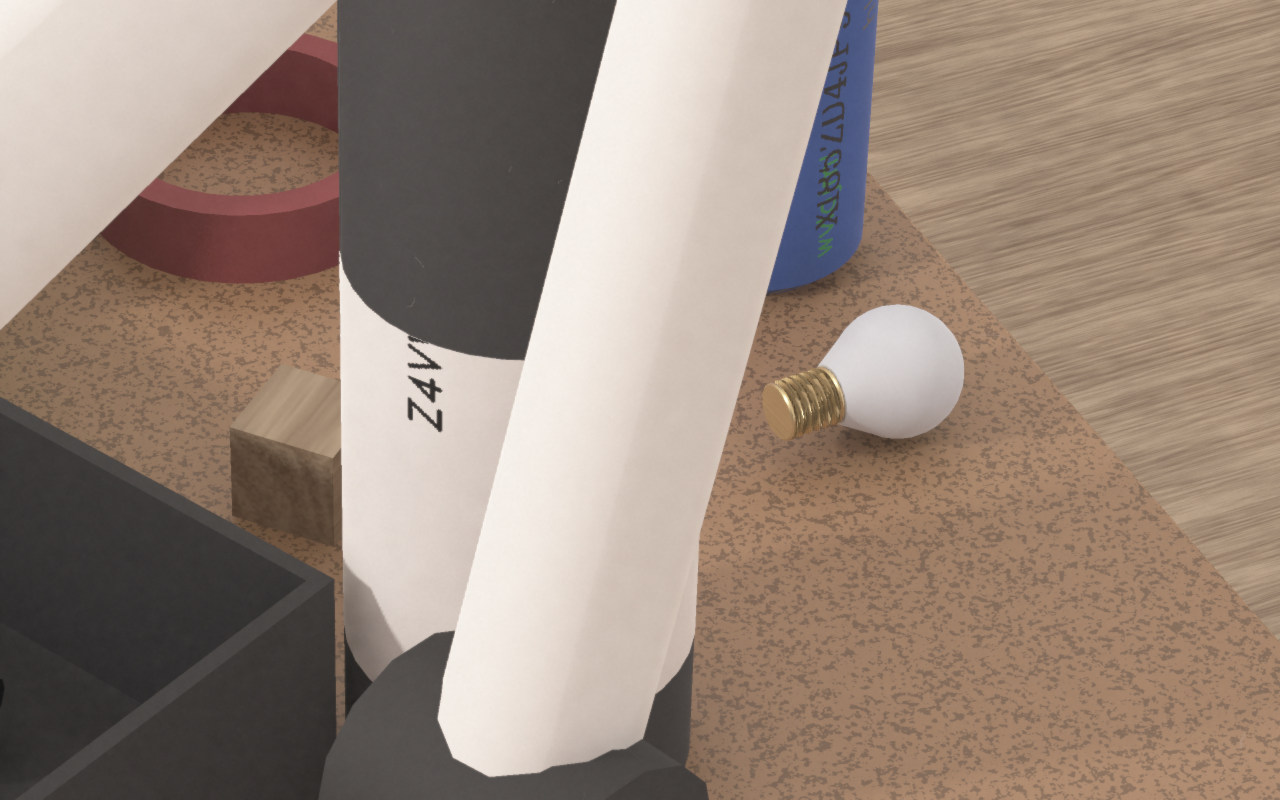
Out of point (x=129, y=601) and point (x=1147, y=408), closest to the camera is point (x=129, y=601).
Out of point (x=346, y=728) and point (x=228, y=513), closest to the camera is point (x=346, y=728).
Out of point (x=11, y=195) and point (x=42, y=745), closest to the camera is point (x=11, y=195).
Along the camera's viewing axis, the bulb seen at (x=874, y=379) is 1.3 m out.
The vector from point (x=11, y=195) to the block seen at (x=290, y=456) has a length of 0.5 m.
